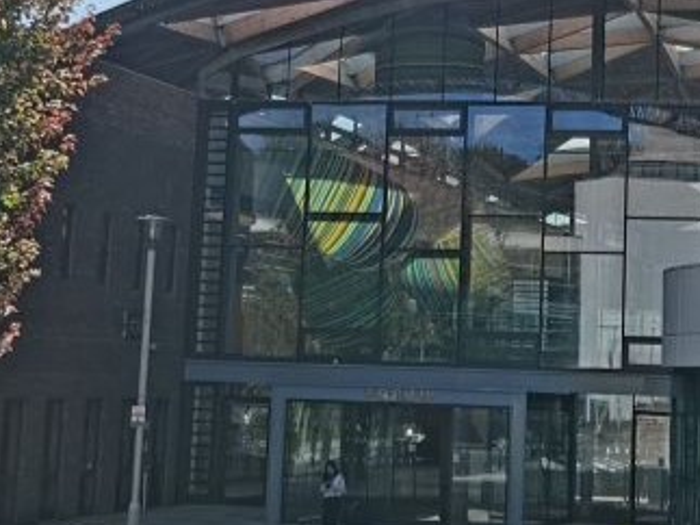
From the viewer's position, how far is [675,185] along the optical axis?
3175 centimetres

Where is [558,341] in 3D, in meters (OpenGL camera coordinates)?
(4.47, -1.70, -31.16)

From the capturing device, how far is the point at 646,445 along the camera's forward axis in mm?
31636

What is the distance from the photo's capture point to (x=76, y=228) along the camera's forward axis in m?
31.0

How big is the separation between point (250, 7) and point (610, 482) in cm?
1294

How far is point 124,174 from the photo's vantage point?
3259 cm

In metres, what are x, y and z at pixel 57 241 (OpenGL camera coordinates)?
(-5.92, 0.44, -30.35)

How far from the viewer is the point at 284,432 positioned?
1225 inches

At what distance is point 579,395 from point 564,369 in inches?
27.7

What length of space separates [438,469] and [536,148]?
24.0 ft

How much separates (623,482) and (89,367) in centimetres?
1177

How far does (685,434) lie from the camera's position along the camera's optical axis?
2542 cm

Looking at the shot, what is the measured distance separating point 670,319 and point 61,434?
13345mm

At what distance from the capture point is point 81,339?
31.4m

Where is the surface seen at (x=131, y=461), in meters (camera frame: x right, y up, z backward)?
(-4.89, -4.45, -33.73)

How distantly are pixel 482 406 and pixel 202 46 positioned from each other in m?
10.8

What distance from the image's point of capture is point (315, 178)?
3353 centimetres

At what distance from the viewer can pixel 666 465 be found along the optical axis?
31.7 metres
